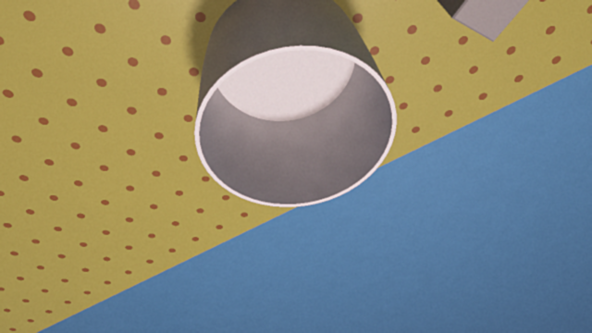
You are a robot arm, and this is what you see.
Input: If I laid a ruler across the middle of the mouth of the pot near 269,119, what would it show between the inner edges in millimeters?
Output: about 116 millimetres
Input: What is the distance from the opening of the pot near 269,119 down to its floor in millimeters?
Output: about 92 millimetres
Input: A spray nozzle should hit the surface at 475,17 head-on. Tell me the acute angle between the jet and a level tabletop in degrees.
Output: about 90°
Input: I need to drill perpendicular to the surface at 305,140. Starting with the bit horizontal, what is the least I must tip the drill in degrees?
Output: about 3°
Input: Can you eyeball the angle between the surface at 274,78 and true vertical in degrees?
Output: about 90°
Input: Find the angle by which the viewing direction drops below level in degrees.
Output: about 47°
